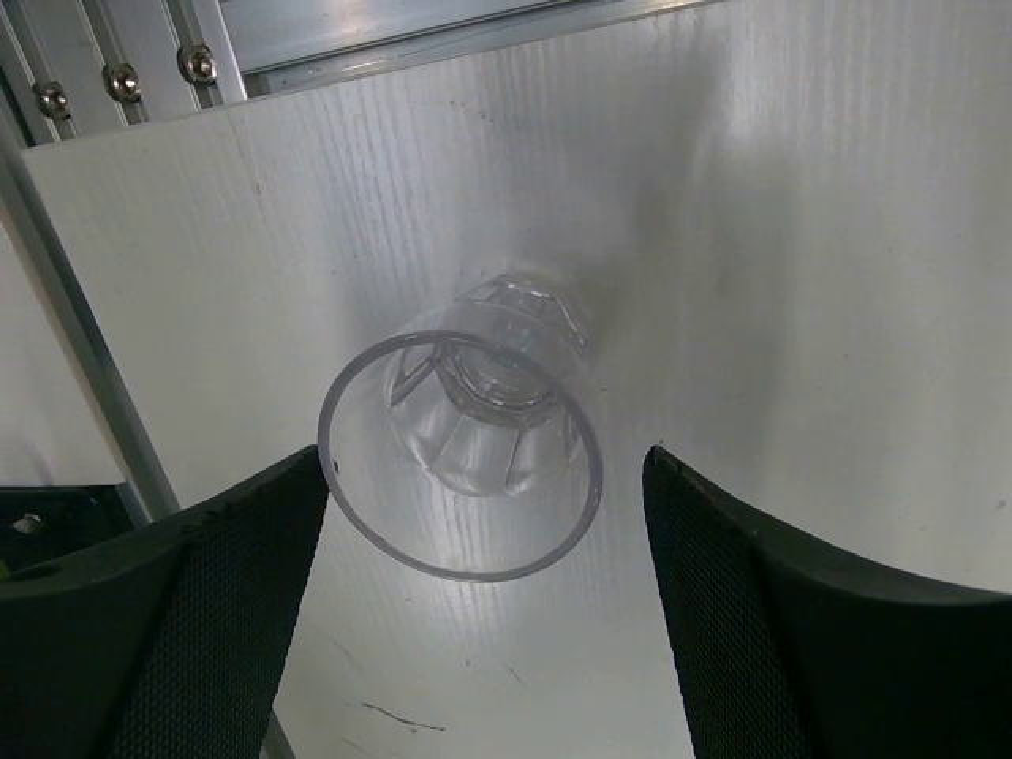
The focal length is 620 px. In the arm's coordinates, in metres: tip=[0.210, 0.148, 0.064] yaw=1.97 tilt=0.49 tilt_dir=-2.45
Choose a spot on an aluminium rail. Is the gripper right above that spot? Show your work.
Aluminium rail: at (144, 65)
Going straight down, the gripper lands at: (514, 370)
Offset right in the picture ≈ -0.123 m
Offset up in the picture ≈ 0.089 m
Picture right, in the arm's axes = (cos(yaw), sin(yaw)) = (cos(1.97), sin(1.97)) = (-0.389, 0.921)
Picture up, in the arm's axes = (-sin(yaw), cos(yaw)) = (-0.921, -0.389)
Move = offset right · picture right + offset up · picture up = -0.123 · (-0.389, 0.921) + 0.089 · (-0.921, -0.389) = (-0.034, -0.148) m
Goal = tip + move = (0.210, 0.148) + (-0.034, -0.148) = (0.176, 0.000) m
Distance to move = √((-0.034)² + (-0.148)²) = 0.152 m
Lined up (within 0.02 m)? 0.152 ≥ 0.02, so no
